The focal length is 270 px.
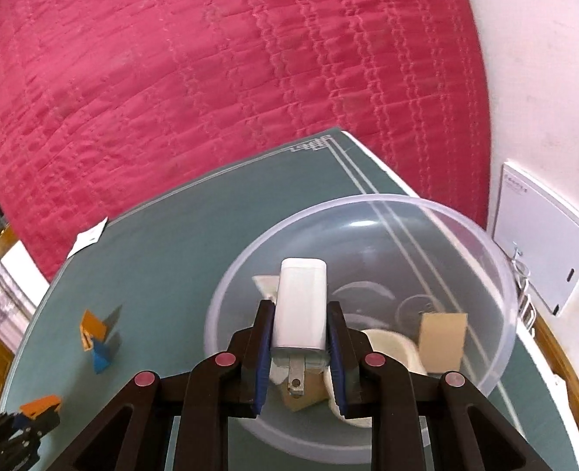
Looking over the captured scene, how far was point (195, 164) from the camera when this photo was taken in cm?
60.7

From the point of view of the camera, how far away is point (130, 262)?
1.265 ft

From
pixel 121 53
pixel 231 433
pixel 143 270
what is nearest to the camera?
pixel 231 433

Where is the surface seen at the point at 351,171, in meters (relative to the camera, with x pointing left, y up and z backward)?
(-0.090, 0.093, -0.376)

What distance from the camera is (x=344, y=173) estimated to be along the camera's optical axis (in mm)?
381

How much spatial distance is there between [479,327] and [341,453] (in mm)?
124

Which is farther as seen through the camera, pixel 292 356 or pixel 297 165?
pixel 297 165

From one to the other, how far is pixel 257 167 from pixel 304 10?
37.8 centimetres

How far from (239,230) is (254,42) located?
0.43 metres

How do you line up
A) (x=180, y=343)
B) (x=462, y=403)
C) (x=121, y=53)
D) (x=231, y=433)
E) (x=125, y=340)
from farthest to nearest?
(x=121, y=53) → (x=125, y=340) → (x=180, y=343) → (x=231, y=433) → (x=462, y=403)

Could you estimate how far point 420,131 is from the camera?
1.963 ft

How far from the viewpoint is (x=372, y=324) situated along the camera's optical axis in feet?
0.59

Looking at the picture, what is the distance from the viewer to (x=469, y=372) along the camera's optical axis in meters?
0.12

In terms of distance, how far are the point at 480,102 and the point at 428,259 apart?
0.68 meters

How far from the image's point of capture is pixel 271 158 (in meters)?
0.52

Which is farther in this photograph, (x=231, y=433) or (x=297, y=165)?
(x=297, y=165)

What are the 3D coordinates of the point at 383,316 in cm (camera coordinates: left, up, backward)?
(-6.9, -5.9, -18.2)

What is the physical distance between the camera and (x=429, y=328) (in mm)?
143

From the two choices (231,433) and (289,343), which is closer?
(289,343)

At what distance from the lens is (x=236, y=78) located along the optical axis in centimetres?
51.2

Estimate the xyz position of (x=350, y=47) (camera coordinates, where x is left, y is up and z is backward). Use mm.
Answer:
(-133, 426, -486)

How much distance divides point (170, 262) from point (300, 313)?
294 mm

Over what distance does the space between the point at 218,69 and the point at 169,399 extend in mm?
609
